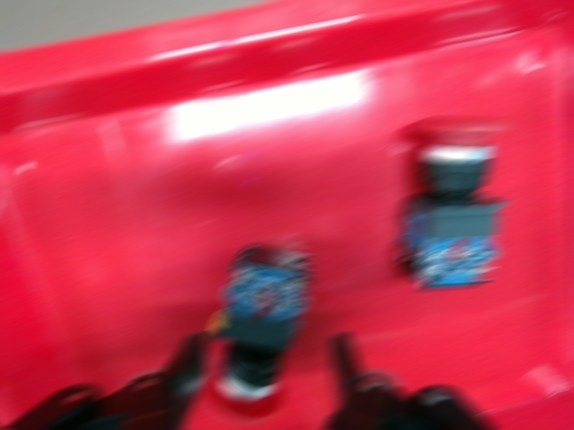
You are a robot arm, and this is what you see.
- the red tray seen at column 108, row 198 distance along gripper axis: 1cm
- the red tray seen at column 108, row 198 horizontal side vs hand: left
